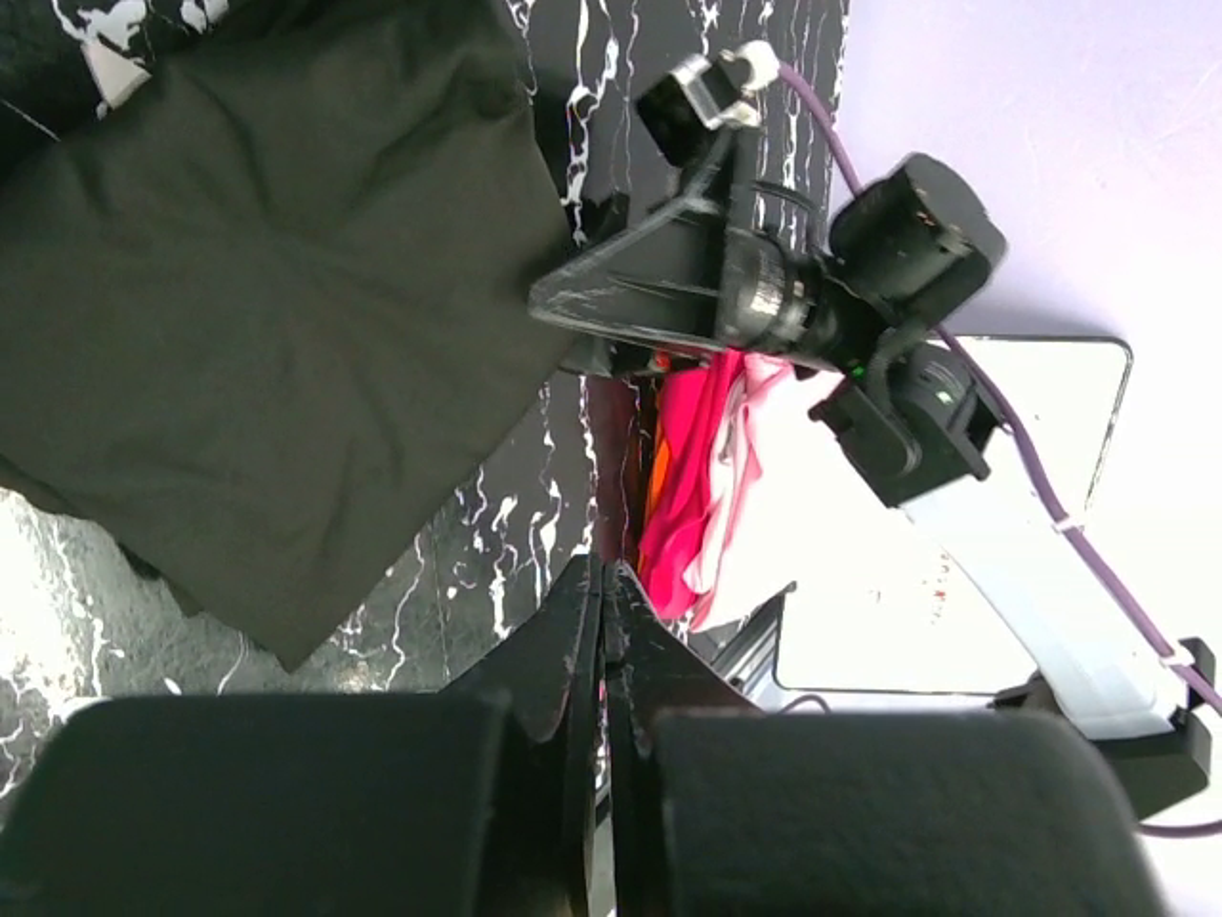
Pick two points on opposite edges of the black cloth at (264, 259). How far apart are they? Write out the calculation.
Actual size ≈ 18.5 cm
Edge pixels: (105, 120), (486, 454)
Size in pixels = sqrt((486 - 105)^2 + (454 - 120)^2) = 507 px
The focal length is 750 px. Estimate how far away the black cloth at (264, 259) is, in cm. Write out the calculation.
Depth = focal length * actual size / size in pixels = 750 * 18.5 / 507 = 27.4 cm
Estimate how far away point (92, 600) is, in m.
0.248
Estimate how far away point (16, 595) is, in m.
0.230
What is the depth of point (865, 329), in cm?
38.0
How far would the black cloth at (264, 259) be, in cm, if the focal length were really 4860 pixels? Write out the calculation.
Depth = focal length * actual size / size in pixels = 4860 * 18.5 / 507 = 177.3 cm
